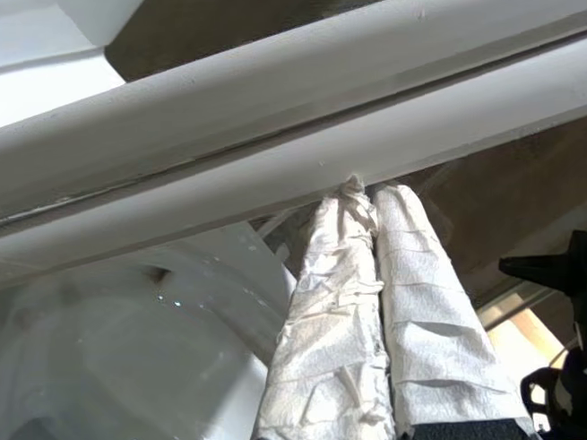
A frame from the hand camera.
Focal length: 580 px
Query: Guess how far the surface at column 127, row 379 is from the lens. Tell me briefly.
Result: Looks like 53.7 cm.
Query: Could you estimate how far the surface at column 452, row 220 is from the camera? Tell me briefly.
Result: Roughly 175.9 cm from the viewpoint.
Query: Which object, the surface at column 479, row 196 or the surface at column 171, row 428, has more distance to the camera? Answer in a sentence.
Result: The more distant is the surface at column 479, row 196.
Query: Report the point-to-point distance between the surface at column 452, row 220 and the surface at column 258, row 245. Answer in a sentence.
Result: That's roughly 132.1 cm.
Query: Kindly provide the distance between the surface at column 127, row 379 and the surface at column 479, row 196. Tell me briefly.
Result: Just about 138.6 cm.
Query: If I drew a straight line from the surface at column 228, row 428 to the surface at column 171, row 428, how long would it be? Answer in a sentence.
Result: I'd say 5.3 cm.
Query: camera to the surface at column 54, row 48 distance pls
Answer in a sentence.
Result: I'd estimate 47.7 cm.
